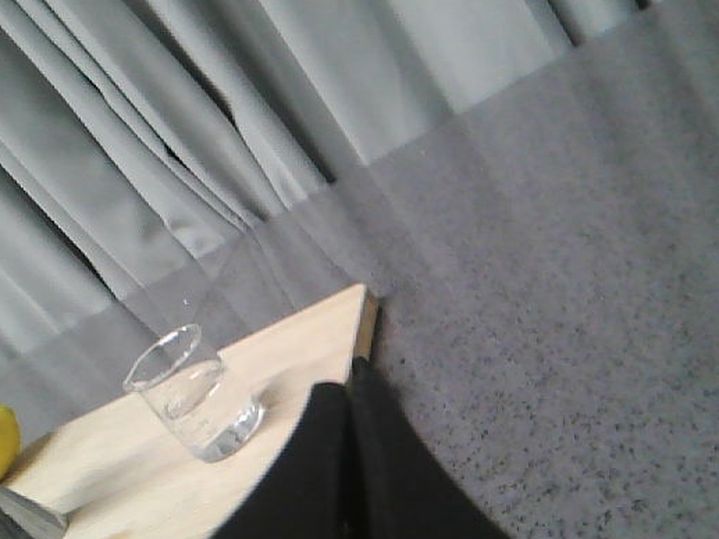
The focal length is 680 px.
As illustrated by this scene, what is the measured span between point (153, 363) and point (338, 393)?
0.929ft

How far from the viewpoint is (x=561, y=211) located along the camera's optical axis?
410 millimetres

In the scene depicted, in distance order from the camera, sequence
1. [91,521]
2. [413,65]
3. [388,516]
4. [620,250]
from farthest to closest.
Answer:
[413,65], [91,521], [620,250], [388,516]

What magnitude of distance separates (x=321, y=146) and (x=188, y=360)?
46.6cm

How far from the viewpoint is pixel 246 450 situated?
35.6 cm

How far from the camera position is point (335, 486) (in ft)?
0.266

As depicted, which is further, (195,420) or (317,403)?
(195,420)

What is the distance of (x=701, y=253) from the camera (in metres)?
0.305

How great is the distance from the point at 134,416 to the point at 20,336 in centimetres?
54.6

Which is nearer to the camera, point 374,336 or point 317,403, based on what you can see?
point 317,403

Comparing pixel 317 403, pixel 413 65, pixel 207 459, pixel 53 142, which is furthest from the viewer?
pixel 53 142

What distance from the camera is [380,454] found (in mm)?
88

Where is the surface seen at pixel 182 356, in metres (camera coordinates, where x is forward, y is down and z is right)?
(0.356, 0.045, -0.092)

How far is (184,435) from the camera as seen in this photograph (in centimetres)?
35.7

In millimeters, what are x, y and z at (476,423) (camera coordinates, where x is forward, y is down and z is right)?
(299, 66, 50)

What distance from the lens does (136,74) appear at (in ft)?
2.358

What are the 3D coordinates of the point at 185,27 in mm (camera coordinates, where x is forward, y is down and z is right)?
(694, -250, -179)

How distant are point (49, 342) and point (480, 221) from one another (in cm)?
67.1

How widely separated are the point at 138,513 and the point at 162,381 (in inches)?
3.17

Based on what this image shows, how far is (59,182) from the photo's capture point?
78.7 centimetres

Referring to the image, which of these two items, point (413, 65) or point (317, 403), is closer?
point (317, 403)

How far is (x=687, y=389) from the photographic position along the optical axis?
248 millimetres

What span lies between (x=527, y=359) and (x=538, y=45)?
18.13 inches
